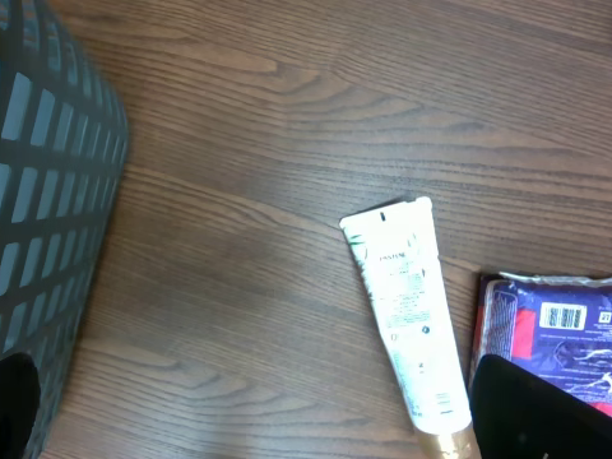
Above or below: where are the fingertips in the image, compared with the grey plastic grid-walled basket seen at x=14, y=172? below
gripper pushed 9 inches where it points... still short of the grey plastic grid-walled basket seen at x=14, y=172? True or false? false
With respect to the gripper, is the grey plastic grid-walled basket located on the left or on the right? left
